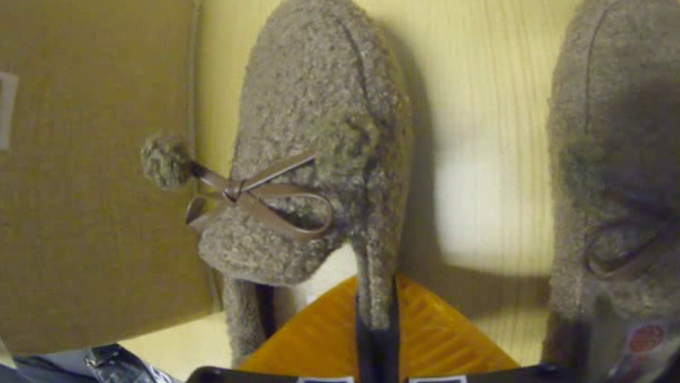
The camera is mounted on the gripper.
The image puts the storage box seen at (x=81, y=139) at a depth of 16.2 cm.
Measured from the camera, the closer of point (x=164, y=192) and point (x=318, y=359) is point (x=318, y=359).
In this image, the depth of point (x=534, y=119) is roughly 14.8 cm.
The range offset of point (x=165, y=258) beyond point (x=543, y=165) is 6.3 cm.
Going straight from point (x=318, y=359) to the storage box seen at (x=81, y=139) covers 17.2 cm.
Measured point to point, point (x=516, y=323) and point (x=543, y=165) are 8.8 cm apart.
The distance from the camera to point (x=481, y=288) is 16.0 cm.
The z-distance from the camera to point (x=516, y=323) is 15.2 cm.
